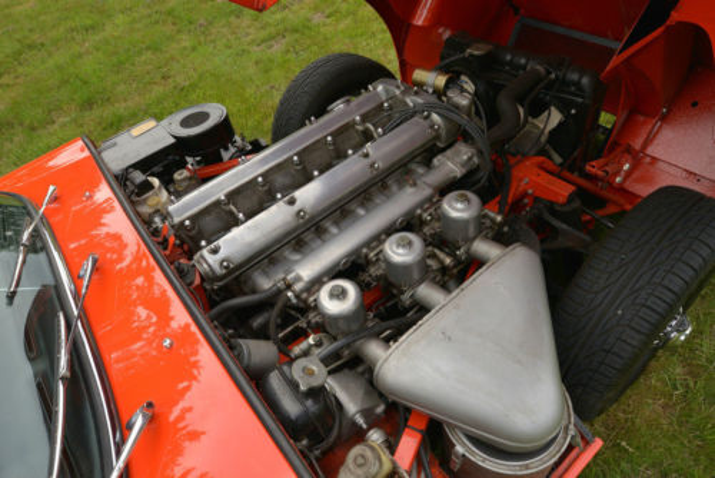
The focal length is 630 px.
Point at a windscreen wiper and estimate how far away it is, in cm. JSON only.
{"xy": [27, 245], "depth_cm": 116.3}
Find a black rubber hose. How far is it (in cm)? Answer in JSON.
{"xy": [366, 334], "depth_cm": 114.3}
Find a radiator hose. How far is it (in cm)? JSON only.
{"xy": [511, 103], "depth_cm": 147.7}
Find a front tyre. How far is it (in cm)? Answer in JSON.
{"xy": [323, 89], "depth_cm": 180.2}
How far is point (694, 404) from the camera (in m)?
1.493
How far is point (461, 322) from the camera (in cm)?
107.6
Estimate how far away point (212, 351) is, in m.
1.029
